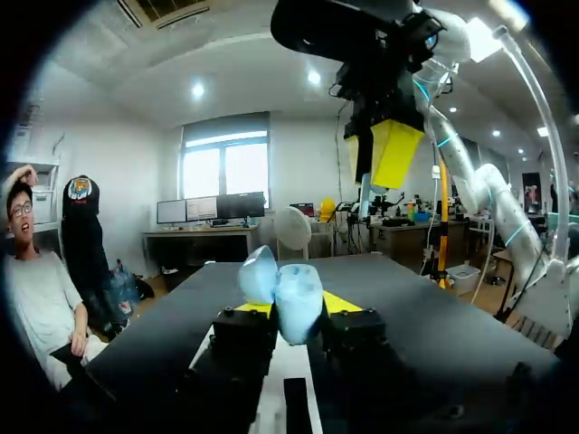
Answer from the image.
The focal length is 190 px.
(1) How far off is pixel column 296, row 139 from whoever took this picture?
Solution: 2.76 meters.
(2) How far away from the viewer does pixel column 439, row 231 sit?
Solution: 1.46 meters.
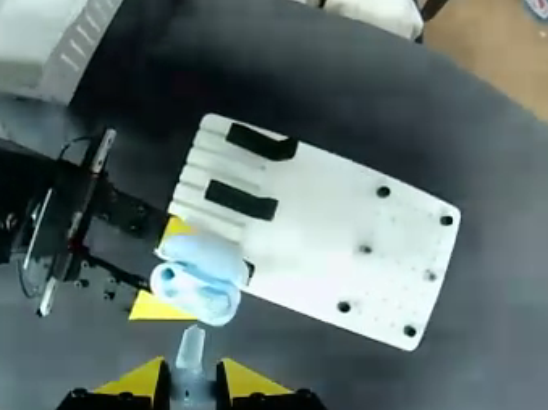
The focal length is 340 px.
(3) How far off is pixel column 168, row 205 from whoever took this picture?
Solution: 0.34 meters.
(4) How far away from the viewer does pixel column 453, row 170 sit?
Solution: 0.35 meters.
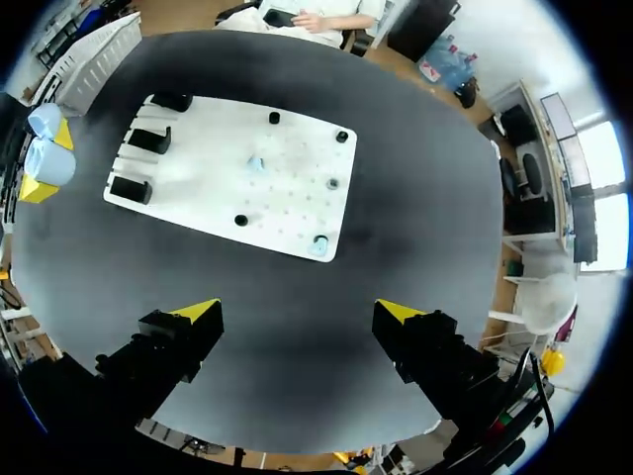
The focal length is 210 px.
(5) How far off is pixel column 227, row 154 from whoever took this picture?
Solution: 0.20 meters.
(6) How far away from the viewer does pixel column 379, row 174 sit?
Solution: 0.24 meters.
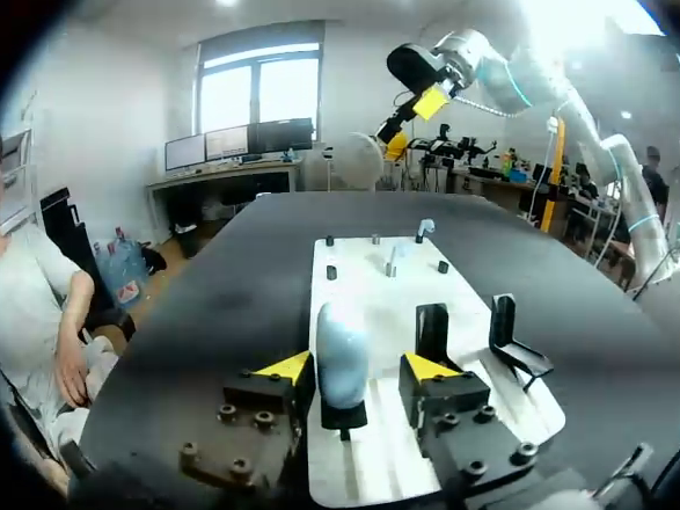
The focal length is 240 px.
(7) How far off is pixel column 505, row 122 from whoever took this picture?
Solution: 2.20 meters.
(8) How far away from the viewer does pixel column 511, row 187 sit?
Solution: 1.34 meters.
